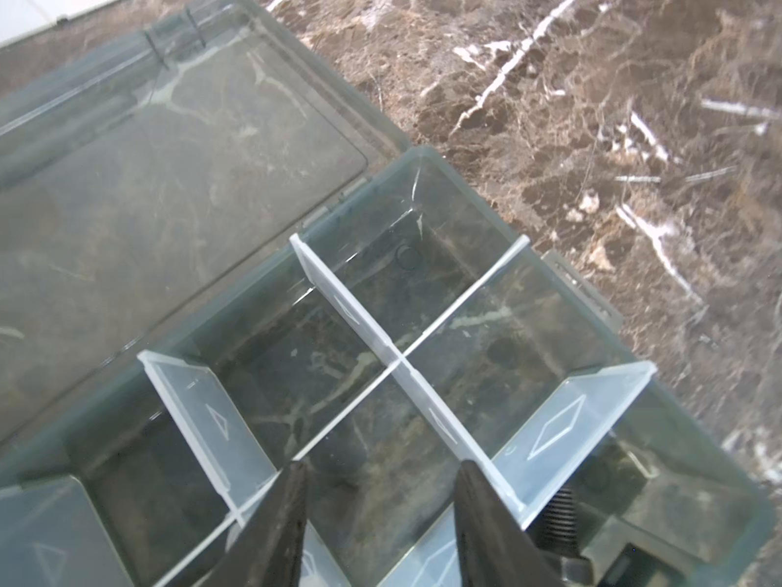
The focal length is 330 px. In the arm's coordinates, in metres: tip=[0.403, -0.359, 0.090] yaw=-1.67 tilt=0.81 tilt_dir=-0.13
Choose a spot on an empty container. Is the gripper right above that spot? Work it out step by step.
Empty container: pixel (386, 487)
Going straight down, the gripper lands at: (375, 452)
Error right in the picture: about 0.005 m
Error up in the picture: about -0.015 m
Picture right, in the arm's axes = (cos(yaw), sin(yaw)) = (cos(-1.67), sin(-1.67)) = (-0.099, -0.995)
Picture up, in the arm's axes = (-sin(yaw), cos(yaw)) = (0.995, -0.099)
Move = error right * picture right + error up * picture up = 0.005 * (-0.099, -0.995) + (-0.015) * (0.995, -0.099) = (-0.015, -0.003) m
New position = tip + move = (0.403, -0.359) + (-0.015, -0.003) = (0.388, -0.362) m
Distance to move = sqrt((-0.015)^2 + (-0.003)^2) = 0.015 m
Lined up (within 0.02 m)? 0.015 < 0.02, so yes
